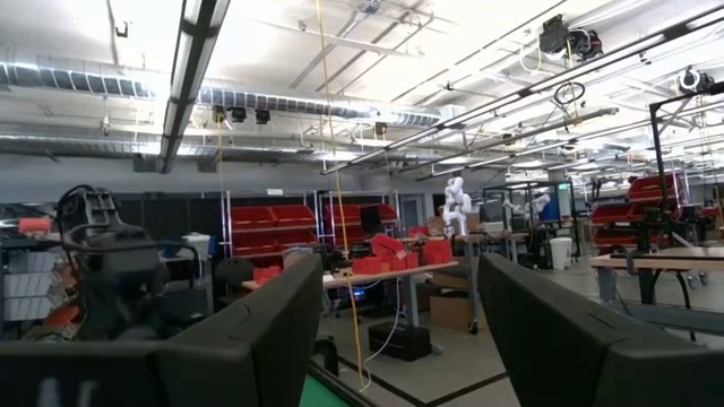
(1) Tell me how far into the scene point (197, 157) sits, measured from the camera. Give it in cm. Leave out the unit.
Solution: 473
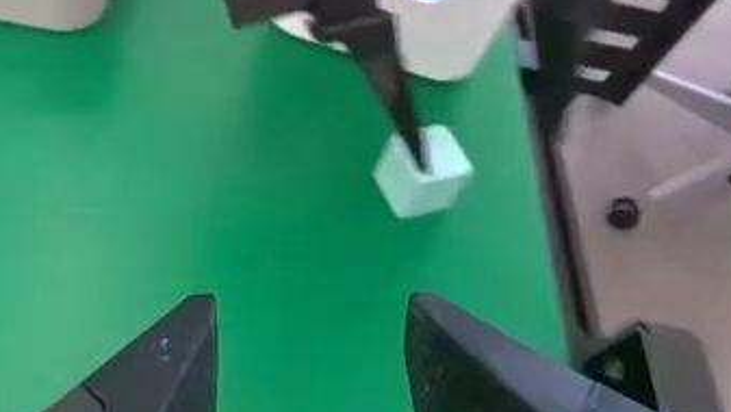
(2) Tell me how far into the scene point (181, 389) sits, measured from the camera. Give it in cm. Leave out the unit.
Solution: 7
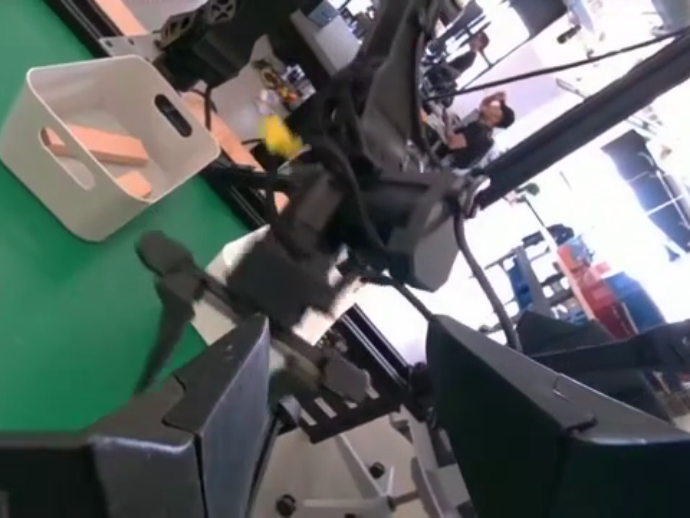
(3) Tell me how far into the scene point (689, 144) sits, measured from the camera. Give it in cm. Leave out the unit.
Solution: 371
